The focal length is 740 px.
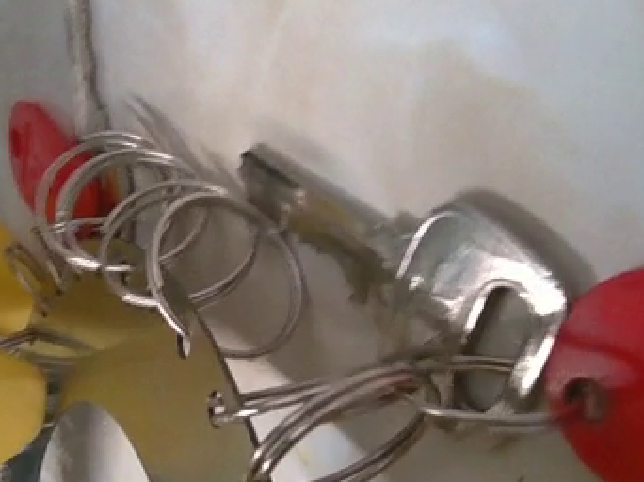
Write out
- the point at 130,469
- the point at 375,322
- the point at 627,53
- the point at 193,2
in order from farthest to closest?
the point at 130,469 > the point at 193,2 > the point at 375,322 > the point at 627,53

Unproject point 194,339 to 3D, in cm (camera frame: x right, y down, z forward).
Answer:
(-1.7, 1.3, 9.9)

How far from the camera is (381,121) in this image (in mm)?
90

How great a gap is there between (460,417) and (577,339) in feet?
0.056

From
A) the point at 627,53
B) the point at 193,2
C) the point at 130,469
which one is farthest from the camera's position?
the point at 130,469

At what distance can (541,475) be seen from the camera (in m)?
0.077

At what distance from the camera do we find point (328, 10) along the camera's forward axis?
9.4 centimetres

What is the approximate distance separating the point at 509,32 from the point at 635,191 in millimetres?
20

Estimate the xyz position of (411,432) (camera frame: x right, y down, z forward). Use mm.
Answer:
(10, 22, 86)

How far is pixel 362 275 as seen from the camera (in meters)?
0.094

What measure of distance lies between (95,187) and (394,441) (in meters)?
0.075

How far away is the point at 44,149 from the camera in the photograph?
146 mm

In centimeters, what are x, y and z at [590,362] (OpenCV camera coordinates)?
(2.4, 1.1, 6.8)

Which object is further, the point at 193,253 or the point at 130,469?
the point at 130,469

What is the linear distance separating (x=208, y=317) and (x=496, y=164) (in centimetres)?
5.8

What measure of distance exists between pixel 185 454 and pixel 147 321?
0.023 meters

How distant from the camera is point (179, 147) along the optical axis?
12.1 cm

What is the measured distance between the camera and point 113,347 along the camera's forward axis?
0.121m

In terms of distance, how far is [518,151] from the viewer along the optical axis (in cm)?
7.7

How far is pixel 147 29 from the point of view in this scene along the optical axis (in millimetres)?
124

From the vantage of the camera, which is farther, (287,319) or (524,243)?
(287,319)

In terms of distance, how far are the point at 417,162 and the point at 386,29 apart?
0.61 inches
